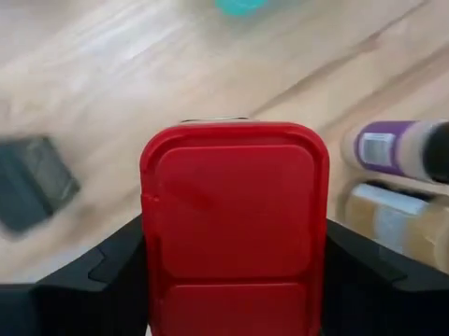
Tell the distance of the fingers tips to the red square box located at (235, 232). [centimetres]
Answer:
approx. 3.2cm
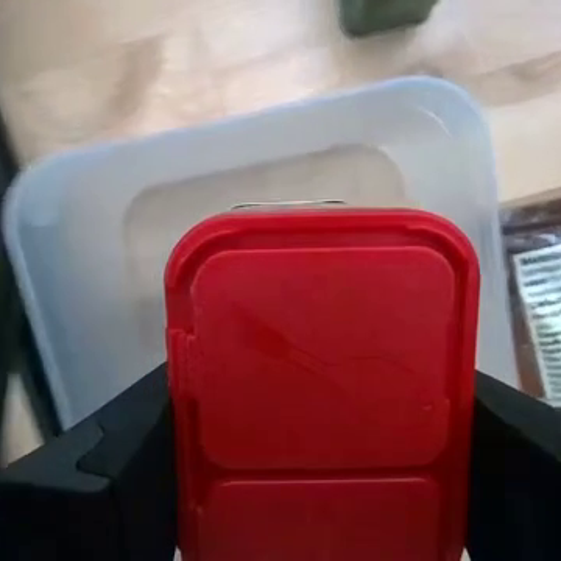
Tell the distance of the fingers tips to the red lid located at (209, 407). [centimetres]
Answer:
approx. 3.7cm
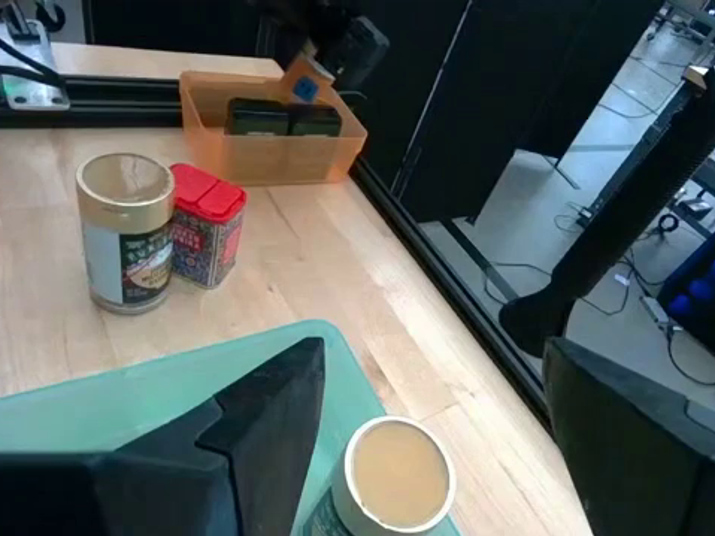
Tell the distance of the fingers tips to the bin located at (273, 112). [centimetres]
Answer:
approx. 43.5cm
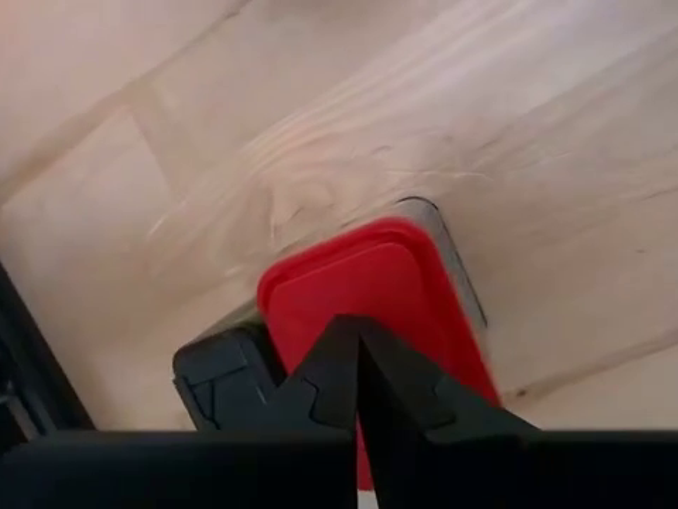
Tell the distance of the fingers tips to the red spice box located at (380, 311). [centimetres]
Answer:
approx. 1.0cm
